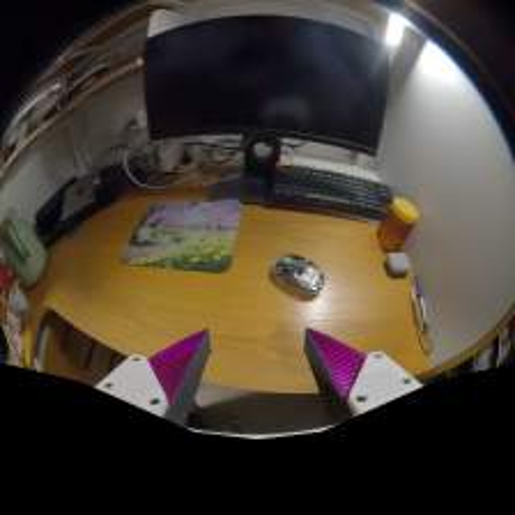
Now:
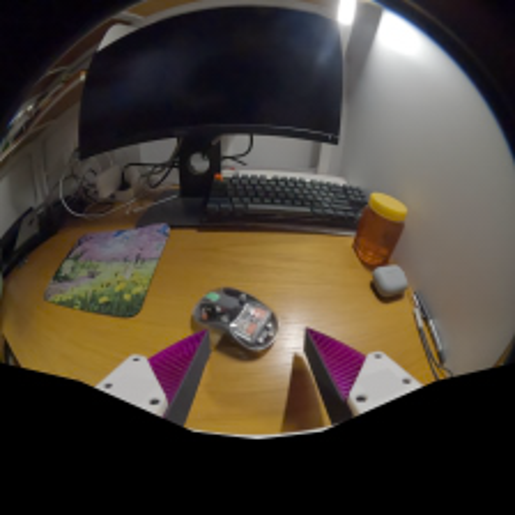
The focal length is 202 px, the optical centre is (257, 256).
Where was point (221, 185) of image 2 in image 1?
[283, 173]
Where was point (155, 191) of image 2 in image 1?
[217, 167]
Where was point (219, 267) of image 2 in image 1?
[284, 239]
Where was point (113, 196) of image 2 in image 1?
[176, 168]
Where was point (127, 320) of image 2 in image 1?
[221, 275]
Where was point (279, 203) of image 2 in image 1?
[327, 194]
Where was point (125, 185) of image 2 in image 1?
[187, 159]
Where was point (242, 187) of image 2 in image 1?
[299, 176]
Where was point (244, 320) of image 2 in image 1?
[306, 275]
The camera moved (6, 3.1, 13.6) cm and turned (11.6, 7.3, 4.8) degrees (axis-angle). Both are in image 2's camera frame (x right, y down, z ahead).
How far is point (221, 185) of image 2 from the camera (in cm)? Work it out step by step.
Same point in image 1: (283, 173)
Lens distortion: too large to triangulate
Estimated depth ≈ 39.2 cm
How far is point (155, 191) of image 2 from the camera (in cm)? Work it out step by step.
Same point in image 1: (217, 167)
Lens distortion: too large to triangulate
Estimated depth ≈ 52.6 cm
